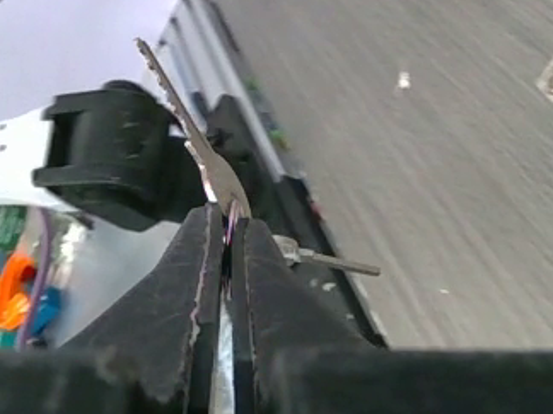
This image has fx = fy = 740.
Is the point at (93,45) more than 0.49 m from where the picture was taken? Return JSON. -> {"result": true}
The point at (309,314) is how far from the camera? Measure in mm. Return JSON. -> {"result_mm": 92}
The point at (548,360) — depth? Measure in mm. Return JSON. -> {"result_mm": 36}
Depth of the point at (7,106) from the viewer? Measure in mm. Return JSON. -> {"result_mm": 800}
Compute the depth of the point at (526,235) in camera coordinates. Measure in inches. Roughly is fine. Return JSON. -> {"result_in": 13}
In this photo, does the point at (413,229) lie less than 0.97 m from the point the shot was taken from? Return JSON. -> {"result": true}
